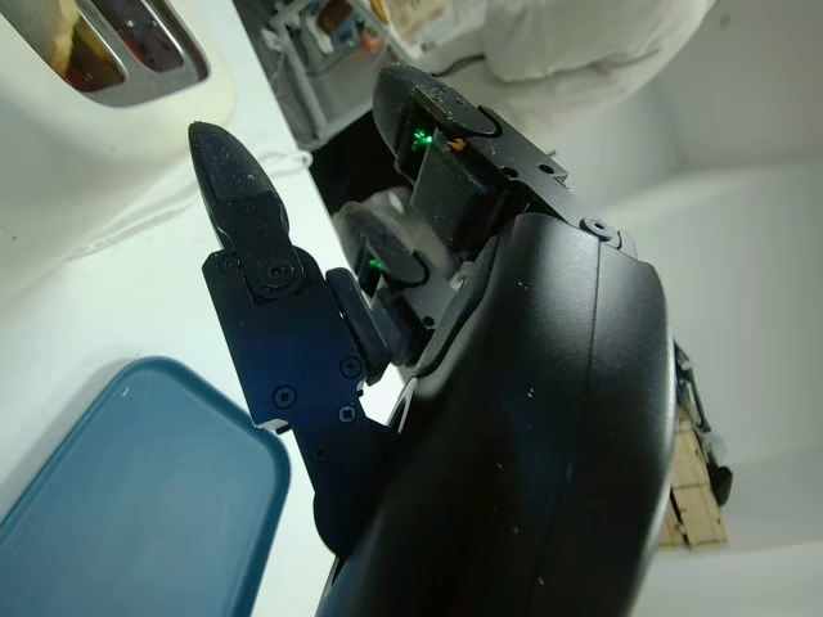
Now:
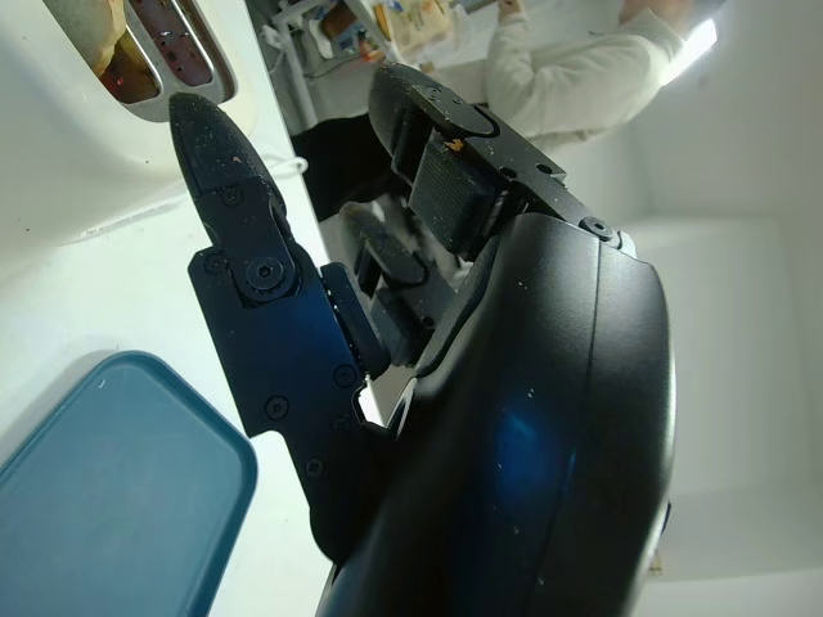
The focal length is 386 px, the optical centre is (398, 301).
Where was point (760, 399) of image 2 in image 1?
[819, 352]
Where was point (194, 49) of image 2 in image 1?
[165, 38]
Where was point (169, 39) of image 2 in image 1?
[137, 30]
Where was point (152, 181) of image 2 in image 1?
[124, 172]
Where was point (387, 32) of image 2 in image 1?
[383, 15]
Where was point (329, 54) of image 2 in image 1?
[330, 49]
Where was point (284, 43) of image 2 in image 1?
[284, 44]
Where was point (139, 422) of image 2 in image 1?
[166, 426]
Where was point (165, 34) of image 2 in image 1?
[131, 24]
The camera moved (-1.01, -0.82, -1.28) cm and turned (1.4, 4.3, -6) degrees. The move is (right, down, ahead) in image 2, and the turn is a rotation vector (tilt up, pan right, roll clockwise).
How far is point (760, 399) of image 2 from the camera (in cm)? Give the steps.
Match in image 1: (819, 352)
Lens distortion: too large to triangulate
Estimated depth ~ 267.0 cm
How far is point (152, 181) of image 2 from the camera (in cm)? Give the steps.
Match in image 1: (124, 172)
Lens distortion: small
Without the rotation = (124, 172) rotated by (-1.4, -4.3, 6) degrees = (96, 145)
Shift in x = 96 - 152 = -56 px
Pixels from centre = 96 - 398 = -302 px
Depth = (focal length * move right - pixels from centre * move ahead) / shift = (386 * (-1.01) - (-302) * (-1.28)) / (-56) = (-389.86 - 386.56) / (-56) = -776.42 / (-56) = 13.9 cm
